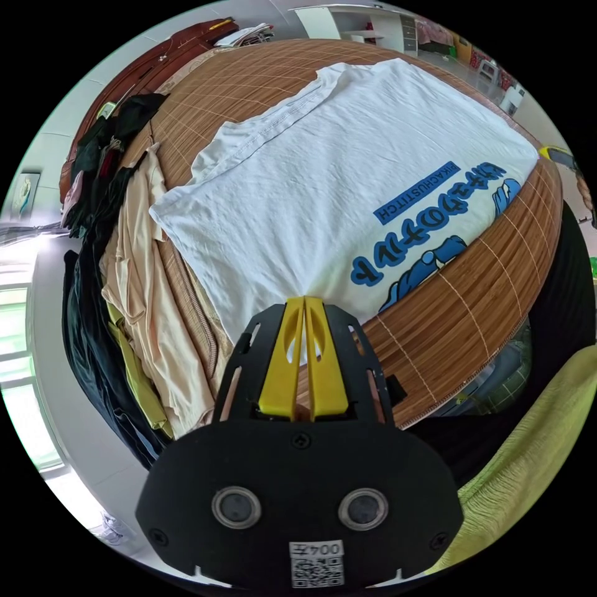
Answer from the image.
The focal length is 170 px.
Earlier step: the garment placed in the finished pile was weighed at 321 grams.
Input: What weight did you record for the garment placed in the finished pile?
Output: The recorded weight was 321 grams.
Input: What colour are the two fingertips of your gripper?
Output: The gripper's fingertips are yellow.
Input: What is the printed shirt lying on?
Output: It is lying on a brown wooden-looking table with pale lines across it.
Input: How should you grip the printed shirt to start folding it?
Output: Pinch an edge gently, then lift slowly.
Input: the depth at the white short sleeve at (323, 188), in millimeters? No need to be exact. Write numbers in words.
Output: one hundred eighty millimetres
Input: Which of these two is further from the camera: the point at (433, 375), the point at (208, 207)?
Output: the point at (208, 207)
